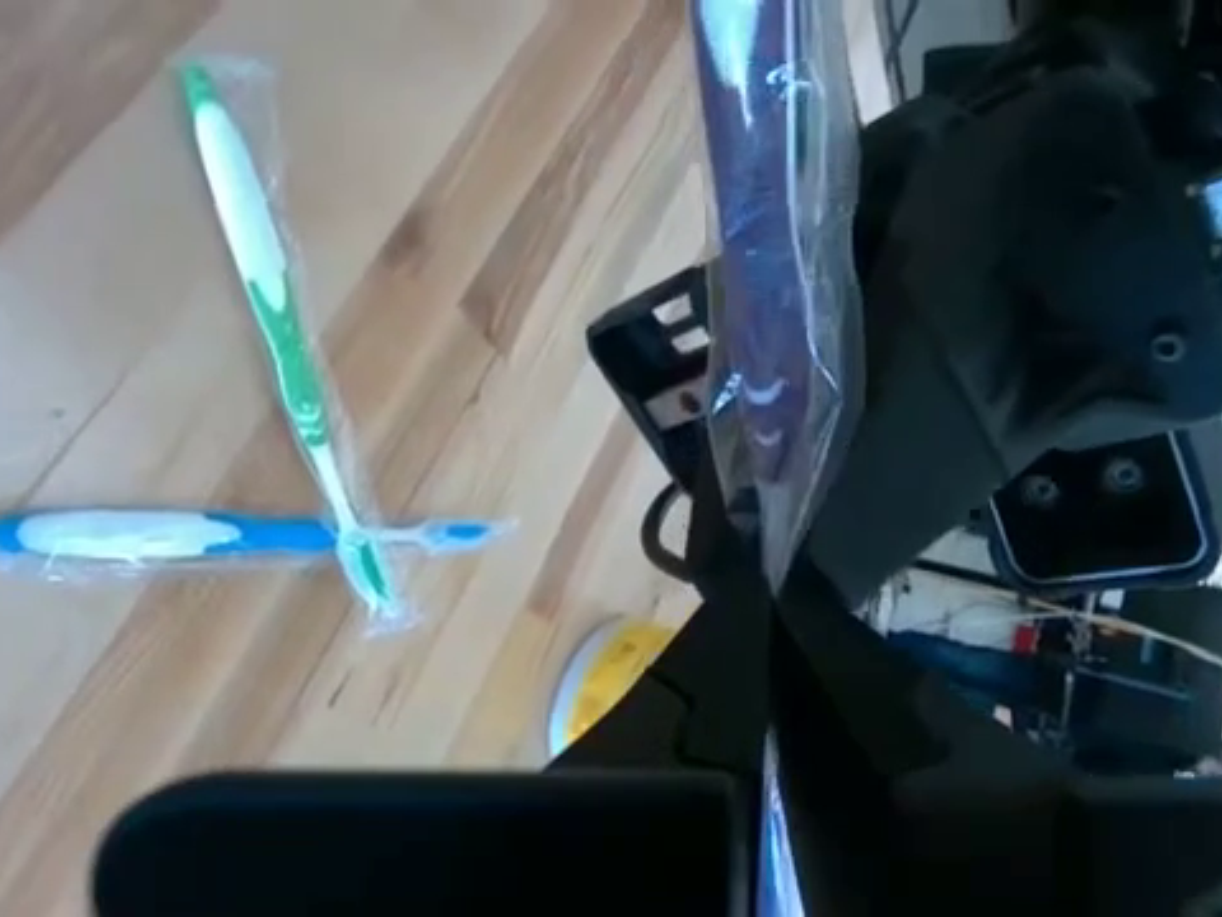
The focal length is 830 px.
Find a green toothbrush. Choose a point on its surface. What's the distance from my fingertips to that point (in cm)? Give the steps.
Where the fingertips would meet: at (763, 603), depth ≈ 10.9 cm
Green toothbrush: at (222, 151), depth ≈ 24.4 cm
Forward = object depth − fingertip depth = 24.4 − 10.9 = 13.5 cm
Right of the fingertips ≈ -14.7 cm
Down from the fingertips ≈ -11.1 cm
Distance = √(forward² + right² + down²) = √(13.5² + (-14.7)² + (-11.1)²) = 22.8 cm
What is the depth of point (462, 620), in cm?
38.1
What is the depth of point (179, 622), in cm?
26.5
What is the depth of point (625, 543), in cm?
49.2
